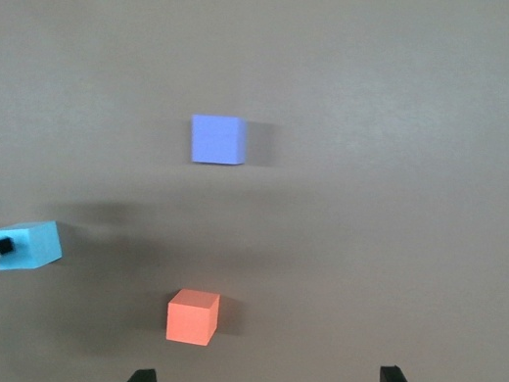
- For moving the orange block at (192, 309) to the blue block at (218, 136), state the direction in the image: up or down.
- up
- Moving the gripper 19 centimeters ahead, are its fingertips carried past the blue block at (218, 136)?
- no
- Hey, can you tell whether the orange block at (192, 309) is left or right of the gripper in this picture?
- left
- From the camera's view, does the blue block at (218, 136) sit left or right of the gripper?
- left
